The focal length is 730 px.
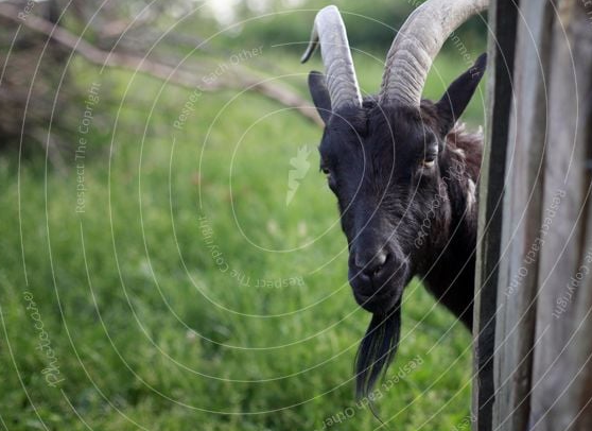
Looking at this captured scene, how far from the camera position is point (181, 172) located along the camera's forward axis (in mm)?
6212

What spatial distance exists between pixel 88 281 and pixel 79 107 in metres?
2.53

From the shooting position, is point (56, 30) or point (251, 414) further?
point (56, 30)

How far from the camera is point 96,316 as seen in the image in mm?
4578

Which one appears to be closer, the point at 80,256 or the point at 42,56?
the point at 80,256

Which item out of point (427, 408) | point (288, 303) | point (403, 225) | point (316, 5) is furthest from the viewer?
point (316, 5)

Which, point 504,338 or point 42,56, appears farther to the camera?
point 42,56

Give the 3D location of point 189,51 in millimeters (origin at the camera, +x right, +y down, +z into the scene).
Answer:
(-1019, -1567, 6952)

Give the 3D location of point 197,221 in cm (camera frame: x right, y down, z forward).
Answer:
(-72, 4, 539)

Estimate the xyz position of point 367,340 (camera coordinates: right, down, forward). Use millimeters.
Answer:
(280, 487, 2861)

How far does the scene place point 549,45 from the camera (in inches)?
70.5

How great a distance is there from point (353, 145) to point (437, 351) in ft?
6.15

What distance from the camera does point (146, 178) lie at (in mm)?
6045

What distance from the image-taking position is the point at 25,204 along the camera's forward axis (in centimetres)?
550

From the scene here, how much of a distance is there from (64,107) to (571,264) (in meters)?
5.64

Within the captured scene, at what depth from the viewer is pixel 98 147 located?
6.58 m

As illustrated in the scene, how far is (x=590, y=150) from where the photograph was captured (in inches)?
66.9

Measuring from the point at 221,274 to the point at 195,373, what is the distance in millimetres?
998

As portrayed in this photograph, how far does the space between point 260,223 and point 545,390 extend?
11.9 feet

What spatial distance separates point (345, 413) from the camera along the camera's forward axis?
144 inches

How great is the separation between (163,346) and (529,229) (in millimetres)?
2771

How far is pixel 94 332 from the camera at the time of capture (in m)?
4.34

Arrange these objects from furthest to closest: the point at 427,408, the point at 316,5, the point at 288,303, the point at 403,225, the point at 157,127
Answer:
the point at 157,127, the point at 316,5, the point at 288,303, the point at 427,408, the point at 403,225
